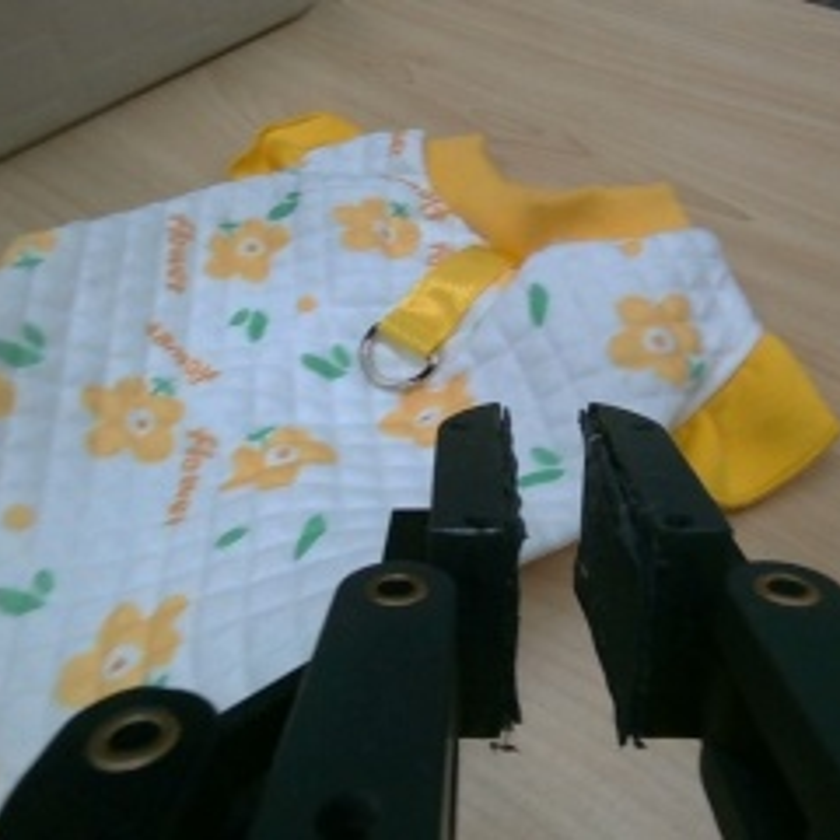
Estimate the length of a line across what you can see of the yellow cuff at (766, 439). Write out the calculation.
Physical size ≈ 3.0 cm
Opposite edges: (719, 392), (799, 471)
Size in pixels = √((799 − 719)² + (471 − 392)²) = 112 px
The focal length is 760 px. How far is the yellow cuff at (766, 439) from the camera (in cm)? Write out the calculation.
Depth = focal length × physical size ÷ size in pixels = 760 × 3.0 ÷ 112 = 20.4 cm
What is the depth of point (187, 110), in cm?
34.5
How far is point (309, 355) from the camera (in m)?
0.23
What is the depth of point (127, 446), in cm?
21.4
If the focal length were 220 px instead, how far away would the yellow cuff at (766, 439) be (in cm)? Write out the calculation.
Depth = focal length × physical size ÷ size in pixels = 220 × 3.0 ÷ 112 = 5.9 cm
